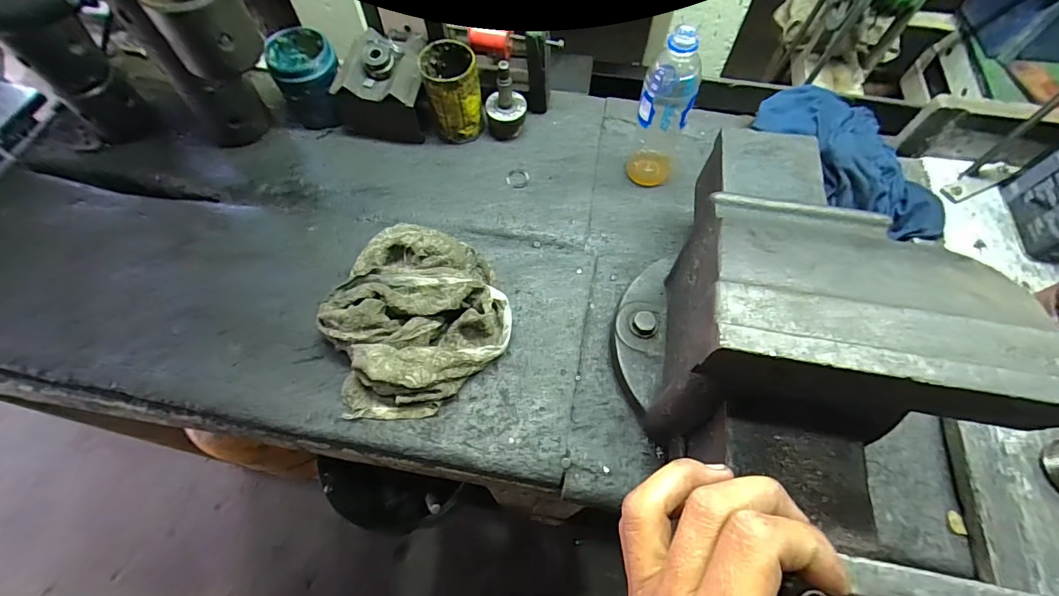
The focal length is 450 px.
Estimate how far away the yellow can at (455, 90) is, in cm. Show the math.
Edge pixels: (442, 39), (466, 142)
Physical span ≈ 14.9 cm
Span in the image = sqrt((466 - 442)^2 + (142 - 39)^2) = 106 px
Depth = focal length * physical span / span in the image = 450 * 14.9 / 106 = 63.3 cm
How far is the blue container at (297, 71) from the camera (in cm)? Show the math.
Edge pixels: (289, 28), (326, 128)
Physical span ≈ 15.6 cm
Span in the image = sqrt((326 - 289)^2 + (128 - 28)^2) = 107 px
Depth = focal length * physical span / span in the image = 450 * 15.6 / 107 = 65.6 cm
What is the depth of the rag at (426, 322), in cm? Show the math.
Edge pixels: (316, 318), (512, 318)
Physical span ≈ 22.7 cm
Span in the image = 512 - 316 = 196 px
Depth = focal length * physical span / span in the image = 450 * 22.7 / 196 = 52.1 cm
